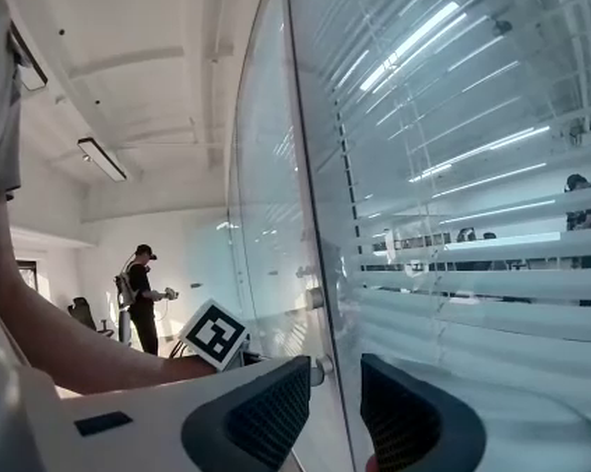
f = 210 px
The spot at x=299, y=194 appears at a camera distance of 33.3 cm.
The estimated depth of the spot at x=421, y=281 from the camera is 15.5 cm.
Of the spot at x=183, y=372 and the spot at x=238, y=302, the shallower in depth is the spot at x=183, y=372.
